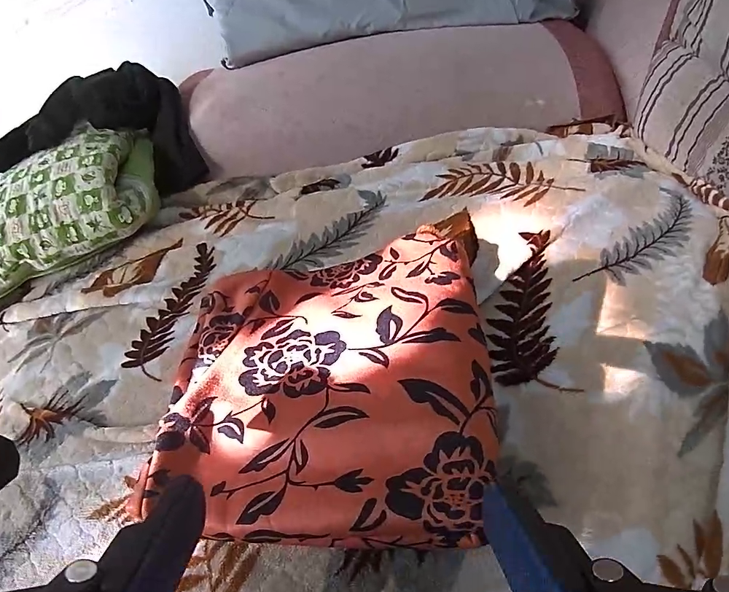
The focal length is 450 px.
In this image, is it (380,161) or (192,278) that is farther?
(380,161)

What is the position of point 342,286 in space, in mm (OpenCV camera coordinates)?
(-19, -8, 402)

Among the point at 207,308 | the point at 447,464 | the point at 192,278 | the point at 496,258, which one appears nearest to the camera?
the point at 447,464

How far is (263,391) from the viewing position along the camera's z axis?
30.7 centimetres

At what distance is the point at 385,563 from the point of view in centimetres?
23.2

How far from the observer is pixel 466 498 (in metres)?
0.222

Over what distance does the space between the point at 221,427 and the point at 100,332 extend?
0.317 meters

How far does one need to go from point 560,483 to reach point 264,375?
22.2cm

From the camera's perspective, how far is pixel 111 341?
0.472 m

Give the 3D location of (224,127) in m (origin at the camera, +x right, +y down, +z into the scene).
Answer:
(-0.219, -0.276, 0.663)

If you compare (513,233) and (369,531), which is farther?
(513,233)

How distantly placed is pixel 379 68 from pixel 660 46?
0.473m

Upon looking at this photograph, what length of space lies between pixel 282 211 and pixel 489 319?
1.129ft

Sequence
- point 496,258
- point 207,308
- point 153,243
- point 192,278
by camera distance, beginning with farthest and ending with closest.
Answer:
point 153,243
point 192,278
point 496,258
point 207,308

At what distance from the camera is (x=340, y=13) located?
0.661 metres

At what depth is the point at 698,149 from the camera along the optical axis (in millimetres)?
462

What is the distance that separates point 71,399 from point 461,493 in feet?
1.367

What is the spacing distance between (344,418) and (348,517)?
66 mm

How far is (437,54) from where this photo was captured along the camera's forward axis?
2.100 feet

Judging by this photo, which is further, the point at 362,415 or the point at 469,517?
the point at 362,415

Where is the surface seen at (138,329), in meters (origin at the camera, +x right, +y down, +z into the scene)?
(-0.266, 0.034, 0.480)

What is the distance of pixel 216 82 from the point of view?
70.4cm

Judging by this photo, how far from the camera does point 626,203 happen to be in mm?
475
